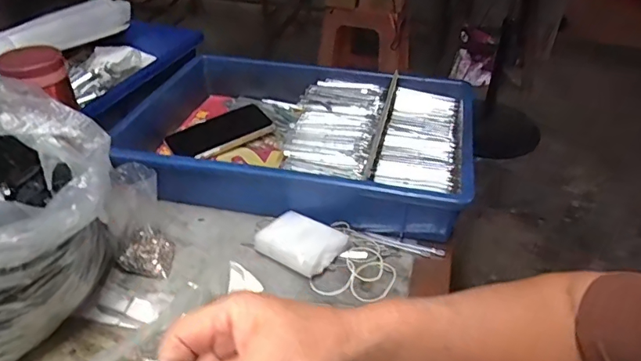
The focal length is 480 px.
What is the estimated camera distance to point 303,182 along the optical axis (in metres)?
0.515

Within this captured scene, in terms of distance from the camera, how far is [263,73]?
0.739m

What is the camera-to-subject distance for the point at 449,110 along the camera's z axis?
2.181 ft

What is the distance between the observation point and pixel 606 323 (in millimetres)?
294

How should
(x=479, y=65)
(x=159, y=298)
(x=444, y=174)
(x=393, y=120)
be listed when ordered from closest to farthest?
(x=159, y=298) < (x=444, y=174) < (x=393, y=120) < (x=479, y=65)

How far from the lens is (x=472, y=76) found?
201.9 cm

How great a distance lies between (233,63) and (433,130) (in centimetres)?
32.5

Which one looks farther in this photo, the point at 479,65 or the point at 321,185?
the point at 479,65

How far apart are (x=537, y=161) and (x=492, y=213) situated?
312 mm

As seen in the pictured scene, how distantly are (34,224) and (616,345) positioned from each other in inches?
14.54

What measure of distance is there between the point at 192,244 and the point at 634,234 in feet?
4.351

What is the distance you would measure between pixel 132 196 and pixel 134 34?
46.5 cm

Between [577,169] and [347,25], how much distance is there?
92.6 cm

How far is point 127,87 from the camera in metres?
0.755

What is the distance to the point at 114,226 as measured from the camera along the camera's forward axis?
493 millimetres

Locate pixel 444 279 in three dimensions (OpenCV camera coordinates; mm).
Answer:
(129, 102, 494)

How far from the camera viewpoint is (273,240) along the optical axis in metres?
0.498

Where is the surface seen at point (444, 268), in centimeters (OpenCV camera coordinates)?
(13.0, 9.2, 50.3)

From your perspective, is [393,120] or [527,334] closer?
[527,334]

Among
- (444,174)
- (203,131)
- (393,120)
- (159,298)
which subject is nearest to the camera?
(159,298)

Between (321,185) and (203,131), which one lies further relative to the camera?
(203,131)

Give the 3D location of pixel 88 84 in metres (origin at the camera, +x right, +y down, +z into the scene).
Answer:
(-0.325, -0.134, 0.677)

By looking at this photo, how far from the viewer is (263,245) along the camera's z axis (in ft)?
1.662
